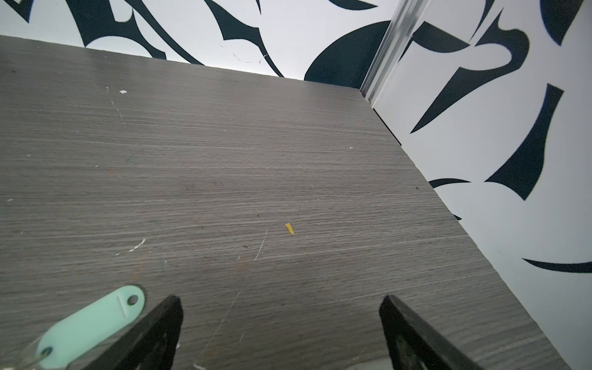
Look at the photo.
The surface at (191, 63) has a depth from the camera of 356 millimeters.
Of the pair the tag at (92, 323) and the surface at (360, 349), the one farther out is the surface at (360, 349).
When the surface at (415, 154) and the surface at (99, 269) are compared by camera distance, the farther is the surface at (415, 154).
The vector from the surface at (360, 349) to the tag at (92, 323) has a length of 170 millimeters.
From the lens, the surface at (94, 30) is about 328 millimeters away.
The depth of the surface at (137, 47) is 354 millimeters.
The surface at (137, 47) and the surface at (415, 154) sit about 523 millimeters from each other.
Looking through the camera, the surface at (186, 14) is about 336 millimeters away.
